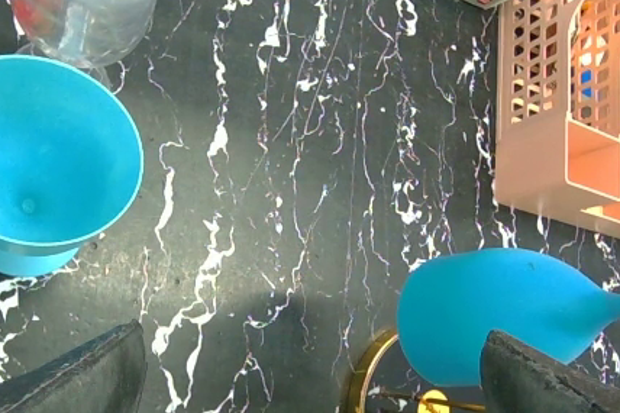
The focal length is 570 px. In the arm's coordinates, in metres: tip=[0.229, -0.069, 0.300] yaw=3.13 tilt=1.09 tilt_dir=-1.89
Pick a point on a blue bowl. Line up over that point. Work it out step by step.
Blue bowl: at (29, 149)
Going straight down, the gripper lands at: (109, 345)
Error right in the image ≈ -0.062 m
Error up in the image ≈ 0.100 m
Image right, in the arm's axes = (cos(yaw), sin(yaw)) = (cos(3.13), sin(3.13)) = (-1.000, 0.012)
Image up, in the arm's axes = (-sin(yaw), cos(yaw)) = (-0.012, -1.000)
Move = error right × image right + error up × image up = -0.062 × (-1.000, 0.012) + 0.100 × (-0.012, -1.000) = (0.061, -0.101) m
New position = tip + move = (0.229, -0.069) + (0.061, -0.101) = (0.290, -0.170) m
Length of the move = √(0.061² + (-0.101)²) = 0.118 m
Already lined up (within 0.02 m)? 0.118 ≥ 0.02, so no
